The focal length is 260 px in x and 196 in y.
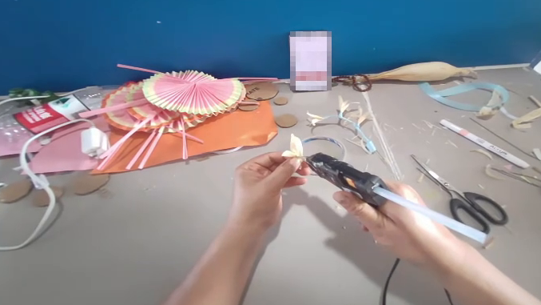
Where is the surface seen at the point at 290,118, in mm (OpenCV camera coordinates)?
(37, -82, 472)

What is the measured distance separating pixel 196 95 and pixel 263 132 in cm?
14.7

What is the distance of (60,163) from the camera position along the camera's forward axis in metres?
0.489

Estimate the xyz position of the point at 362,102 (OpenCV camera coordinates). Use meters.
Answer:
(0.177, -0.126, 0.472)

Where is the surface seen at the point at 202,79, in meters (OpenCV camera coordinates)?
(-0.134, -0.188, 0.495)

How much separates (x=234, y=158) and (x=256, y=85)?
0.713 feet

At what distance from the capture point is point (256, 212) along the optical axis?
0.296m

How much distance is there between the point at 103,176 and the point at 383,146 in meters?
0.442

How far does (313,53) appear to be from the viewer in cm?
45.0

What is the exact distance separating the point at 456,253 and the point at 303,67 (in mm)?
415

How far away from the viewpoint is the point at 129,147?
48.2 cm

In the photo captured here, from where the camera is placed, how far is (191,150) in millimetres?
450

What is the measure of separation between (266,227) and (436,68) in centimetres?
47.2

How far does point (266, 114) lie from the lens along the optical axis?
1.589 feet

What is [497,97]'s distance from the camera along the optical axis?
43.1 cm

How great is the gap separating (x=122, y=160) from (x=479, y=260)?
486mm

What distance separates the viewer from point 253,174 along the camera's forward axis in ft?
1.043

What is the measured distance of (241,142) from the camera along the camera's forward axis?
1.473 ft
